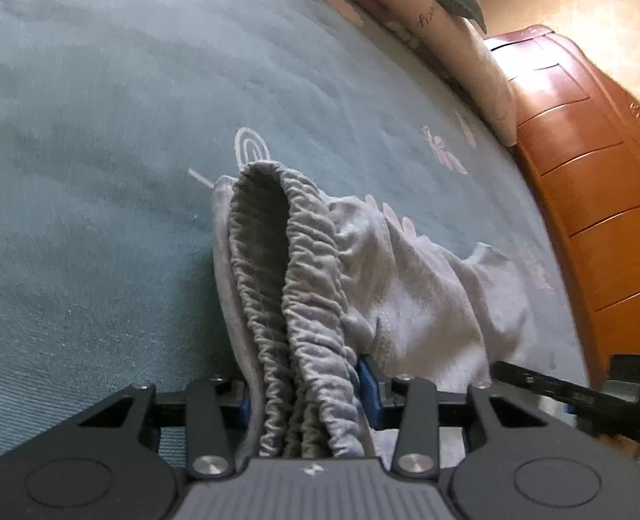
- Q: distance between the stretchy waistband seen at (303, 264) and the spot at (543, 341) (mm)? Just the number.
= 566
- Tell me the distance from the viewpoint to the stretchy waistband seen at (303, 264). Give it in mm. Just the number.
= 123
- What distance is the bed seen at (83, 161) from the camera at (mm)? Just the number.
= 137
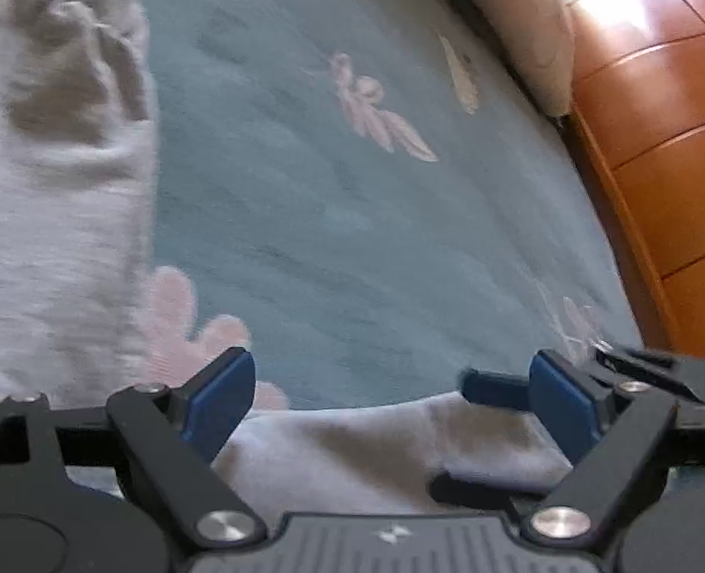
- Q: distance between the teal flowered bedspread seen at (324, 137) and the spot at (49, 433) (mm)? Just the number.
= 260
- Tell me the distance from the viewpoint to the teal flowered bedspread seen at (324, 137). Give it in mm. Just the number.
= 315
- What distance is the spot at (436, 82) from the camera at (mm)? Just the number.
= 530
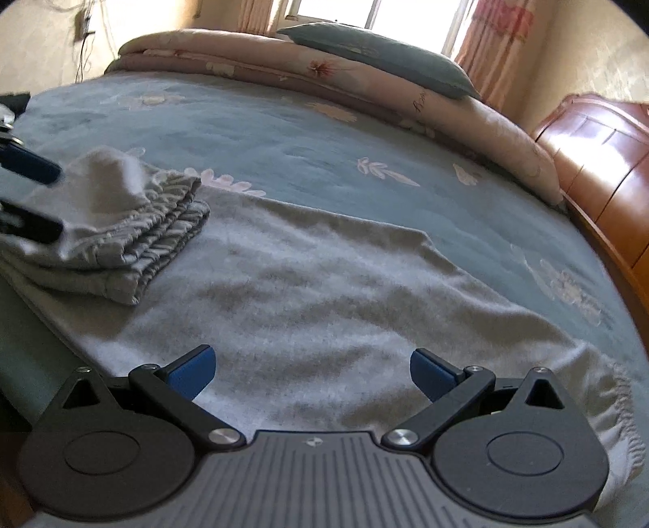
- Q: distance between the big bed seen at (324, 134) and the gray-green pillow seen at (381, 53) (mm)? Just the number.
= 526
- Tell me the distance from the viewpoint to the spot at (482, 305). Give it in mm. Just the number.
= 260
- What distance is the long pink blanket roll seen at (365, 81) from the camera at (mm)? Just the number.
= 774
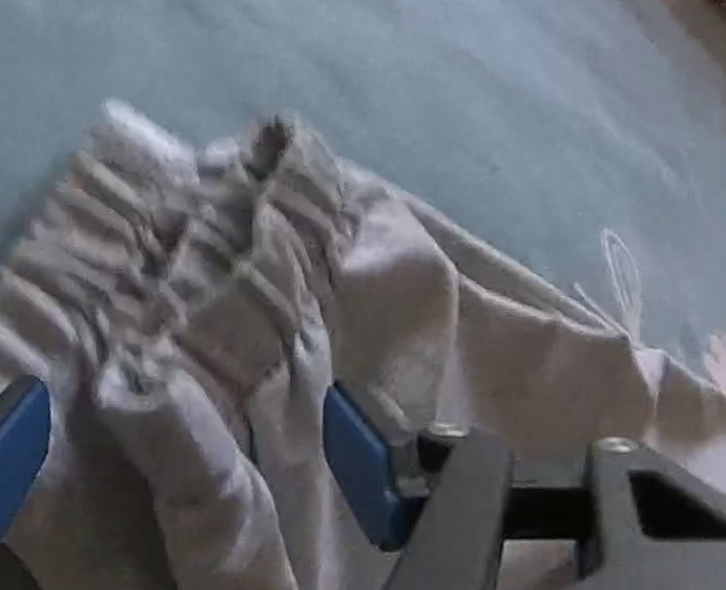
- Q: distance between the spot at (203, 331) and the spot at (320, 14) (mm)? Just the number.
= 198
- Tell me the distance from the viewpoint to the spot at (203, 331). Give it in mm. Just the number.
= 166
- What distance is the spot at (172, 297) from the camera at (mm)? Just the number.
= 168
